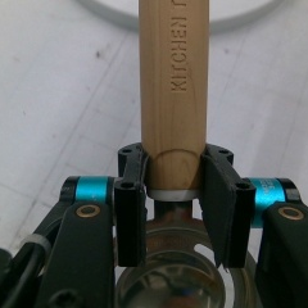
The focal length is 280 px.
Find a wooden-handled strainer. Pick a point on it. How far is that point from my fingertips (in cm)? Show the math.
Where the fingertips would meet: at (170, 172), depth: about 11.4 cm
Wooden-handled strainer: at (172, 84), depth: about 9.2 cm
Ahead = object depth - fingertip depth = 9.2 - 11.4 = -2.2 cm
Right of the fingertips: about -0.1 cm
Down from the fingertips: about -3.1 cm
Distance = sqrt(ahead^2 + right^2 + down^2) = sqrt((-2.2)^2 + (-0.1)^2 + (-3.1)^2) = 3.8 cm
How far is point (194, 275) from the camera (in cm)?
8.3
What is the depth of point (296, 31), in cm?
19.8
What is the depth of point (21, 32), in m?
0.199
